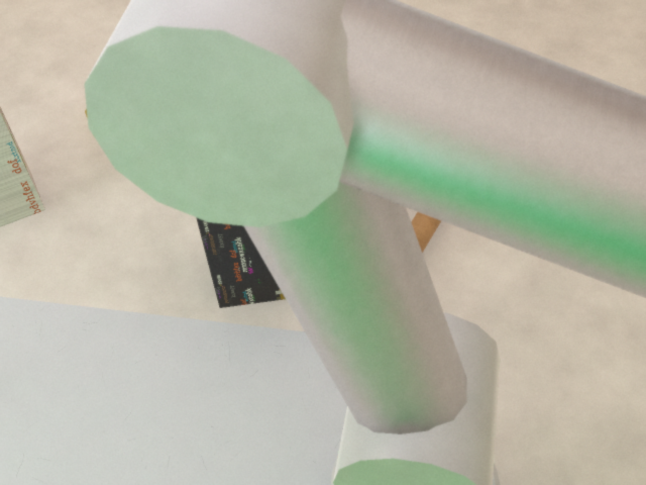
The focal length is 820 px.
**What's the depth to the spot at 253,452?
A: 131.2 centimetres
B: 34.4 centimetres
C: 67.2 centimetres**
C

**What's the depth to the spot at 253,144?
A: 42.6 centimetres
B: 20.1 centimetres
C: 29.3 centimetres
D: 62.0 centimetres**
C

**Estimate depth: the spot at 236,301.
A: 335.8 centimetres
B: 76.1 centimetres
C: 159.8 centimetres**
B

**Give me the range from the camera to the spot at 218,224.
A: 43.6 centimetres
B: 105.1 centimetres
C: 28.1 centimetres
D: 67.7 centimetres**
D

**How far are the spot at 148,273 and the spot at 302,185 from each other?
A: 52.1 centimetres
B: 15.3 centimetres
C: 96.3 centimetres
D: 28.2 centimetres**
A

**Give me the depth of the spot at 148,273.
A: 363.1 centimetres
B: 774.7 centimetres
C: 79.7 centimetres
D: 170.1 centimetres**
C

